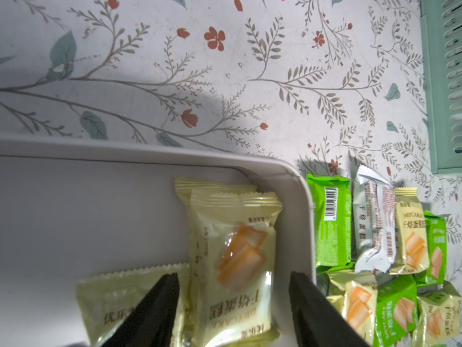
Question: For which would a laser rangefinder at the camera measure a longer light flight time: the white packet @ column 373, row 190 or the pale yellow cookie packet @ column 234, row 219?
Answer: The white packet

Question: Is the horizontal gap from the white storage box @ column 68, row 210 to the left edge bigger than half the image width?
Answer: No

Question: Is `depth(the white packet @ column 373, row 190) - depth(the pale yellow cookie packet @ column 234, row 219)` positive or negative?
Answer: Positive

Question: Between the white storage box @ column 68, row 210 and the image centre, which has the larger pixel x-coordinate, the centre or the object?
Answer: The centre

